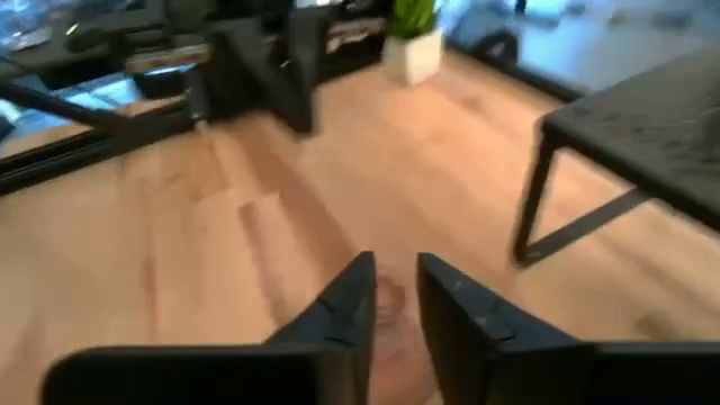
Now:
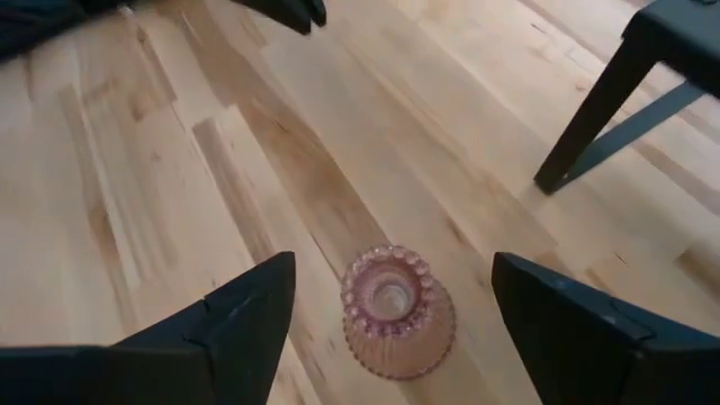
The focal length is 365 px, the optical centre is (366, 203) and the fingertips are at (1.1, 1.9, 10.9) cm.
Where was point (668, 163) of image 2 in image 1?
[624, 251]
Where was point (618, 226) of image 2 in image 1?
[583, 296]
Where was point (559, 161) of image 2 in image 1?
[522, 234]
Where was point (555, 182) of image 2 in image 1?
[523, 256]
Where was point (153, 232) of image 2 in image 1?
[190, 283]
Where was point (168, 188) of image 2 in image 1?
[208, 250]
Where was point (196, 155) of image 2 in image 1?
[236, 228]
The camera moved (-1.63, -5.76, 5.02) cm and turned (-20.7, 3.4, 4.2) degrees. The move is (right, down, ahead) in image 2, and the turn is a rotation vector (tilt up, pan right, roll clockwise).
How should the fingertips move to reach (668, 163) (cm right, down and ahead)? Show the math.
Match in image 1: (624, 251)
Lens distortion: small
With the camera's turn undone = (624, 251) rotated by (20.7, -3.4, -4.2) degrees = (597, 100)
Disparity in x = 597 - 668 = -71 px
Pixels from centre = 597 - 366 = 231 px
Depth = (focal length * move right - pixels from centre * move ahead) / disparity = (365 * (-1.63) - 231 * 5.02) / (-71) = (-594.95 - 1159.62) / (-71) = -1754.57 / (-71) = 24.7 cm
Right of the camera ~ 20.8 cm
Down from the camera ~ -2.8 cm
Offset = (right, down, depth) - fingertips = (20.8, -2.8, 24.7) - (1.1, 1.9, 10.9) = (19.7, -4.7, 13.8) cm
Would the fingertips close on that exact spot? no
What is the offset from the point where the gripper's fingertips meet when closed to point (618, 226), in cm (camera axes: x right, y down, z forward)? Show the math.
Match in image 1: (583, 296)
Lens distortion: small
With the camera's turn undone = (583, 296) rotated by (20.7, -3.4, -4.2) degrees = (552, 147)
Disparity in y = 147 - 226 = -79 px
Pixels from centre = 147 - 203 = -56 px
Depth = (focal length * move down - pixels from centre * move ahead) / disparity = (365 * (-5.76) - (-56) * 5.02) / (-79) = (-2102.4 - (-281.12)) / (-79) = -1821.28 / (-79) = 23.1 cm
Right of the camera ~ 16.2 cm
Down from the camera ~ 1.5 cm
Offset = (right, down, depth) - fingertips = (16.2, 1.5, 23.1) - (1.1, 1.9, 10.9) = (15.1, -0.4, 12.2) cm
Would the fingertips close on that exact spot? no
